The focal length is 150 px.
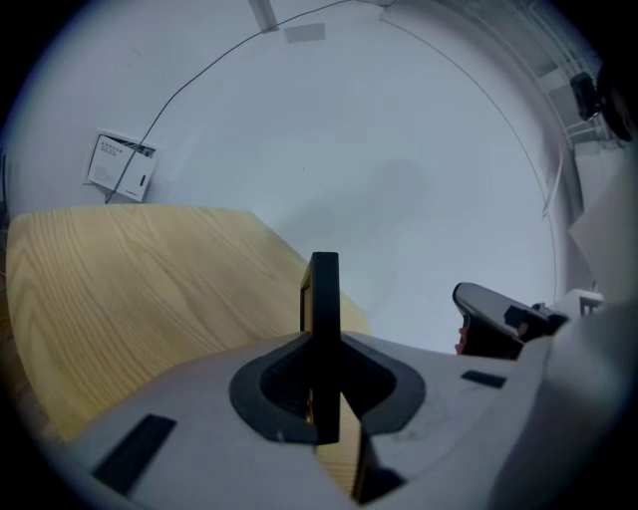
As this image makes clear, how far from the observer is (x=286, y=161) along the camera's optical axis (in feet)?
1.57

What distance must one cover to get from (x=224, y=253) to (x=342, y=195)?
1.327 ft

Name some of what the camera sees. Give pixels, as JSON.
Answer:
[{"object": "light-grained table", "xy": [131, 290]}]

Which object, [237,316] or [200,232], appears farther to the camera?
[200,232]

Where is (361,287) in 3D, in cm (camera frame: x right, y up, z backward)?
(15.7, -12.4, -55.7)

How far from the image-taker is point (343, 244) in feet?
1.73

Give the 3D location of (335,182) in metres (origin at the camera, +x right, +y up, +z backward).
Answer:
(0.052, 0.248, -0.485)

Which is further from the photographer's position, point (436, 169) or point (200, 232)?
point (436, 169)

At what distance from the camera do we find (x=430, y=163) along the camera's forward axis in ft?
1.45

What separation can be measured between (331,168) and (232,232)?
1.241ft

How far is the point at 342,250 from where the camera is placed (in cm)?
53.3

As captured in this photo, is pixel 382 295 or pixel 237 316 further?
pixel 382 295

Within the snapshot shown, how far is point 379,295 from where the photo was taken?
1.835 feet

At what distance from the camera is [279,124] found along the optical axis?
44.5 centimetres

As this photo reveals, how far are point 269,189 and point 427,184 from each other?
58.1cm

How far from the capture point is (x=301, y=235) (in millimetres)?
531

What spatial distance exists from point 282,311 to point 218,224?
9.25 inches

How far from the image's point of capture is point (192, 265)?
17.2 centimetres
